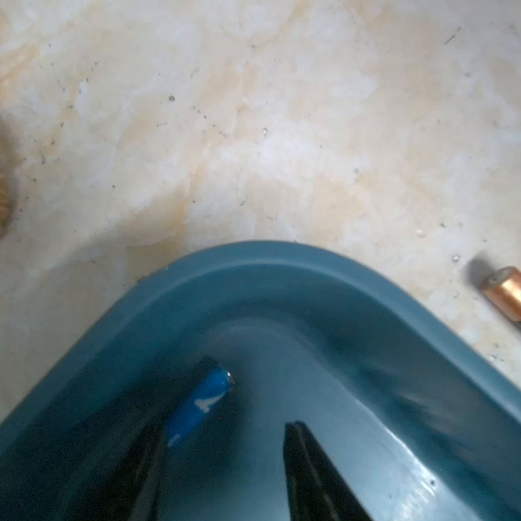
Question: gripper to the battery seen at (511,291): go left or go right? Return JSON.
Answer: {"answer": "right"}

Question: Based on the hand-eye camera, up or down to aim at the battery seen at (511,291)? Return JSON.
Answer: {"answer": "up"}

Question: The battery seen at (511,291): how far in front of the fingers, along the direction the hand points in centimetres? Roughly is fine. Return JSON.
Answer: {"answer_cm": 4}

